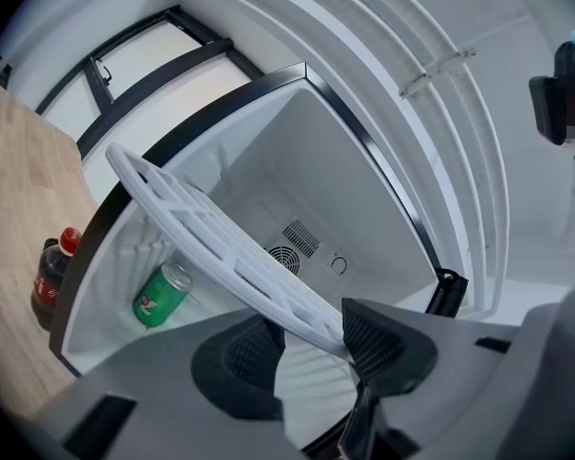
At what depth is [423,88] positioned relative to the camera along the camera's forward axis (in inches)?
15.19

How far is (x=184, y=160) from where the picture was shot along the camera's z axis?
0.101m

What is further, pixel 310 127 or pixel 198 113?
pixel 310 127

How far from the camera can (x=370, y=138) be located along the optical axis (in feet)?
0.465

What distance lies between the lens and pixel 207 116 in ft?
0.327

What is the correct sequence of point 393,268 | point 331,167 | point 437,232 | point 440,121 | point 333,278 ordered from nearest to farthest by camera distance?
point 331,167
point 393,268
point 333,278
point 440,121
point 437,232

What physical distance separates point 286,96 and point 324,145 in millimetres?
69

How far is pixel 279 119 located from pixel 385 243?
240 mm

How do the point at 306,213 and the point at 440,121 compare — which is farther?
the point at 440,121

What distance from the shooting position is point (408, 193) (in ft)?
2.485

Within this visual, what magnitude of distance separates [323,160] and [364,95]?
892 millimetres

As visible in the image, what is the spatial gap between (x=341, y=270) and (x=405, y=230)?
0.220m

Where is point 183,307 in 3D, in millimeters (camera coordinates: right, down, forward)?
(-207, 153, 275)

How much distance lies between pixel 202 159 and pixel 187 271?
9.56 inches

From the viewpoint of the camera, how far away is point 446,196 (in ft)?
2.325

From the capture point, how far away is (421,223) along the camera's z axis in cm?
17.2

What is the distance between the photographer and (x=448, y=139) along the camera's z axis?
462mm

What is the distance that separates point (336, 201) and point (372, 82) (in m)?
0.873

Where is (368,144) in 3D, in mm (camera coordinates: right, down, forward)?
(85, -92, 141)

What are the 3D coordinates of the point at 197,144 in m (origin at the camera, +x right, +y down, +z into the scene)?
(-0.069, -0.062, 0.101)

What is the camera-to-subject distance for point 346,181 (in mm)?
189

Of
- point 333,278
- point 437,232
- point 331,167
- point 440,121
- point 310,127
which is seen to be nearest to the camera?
point 310,127

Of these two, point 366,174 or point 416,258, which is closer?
point 366,174
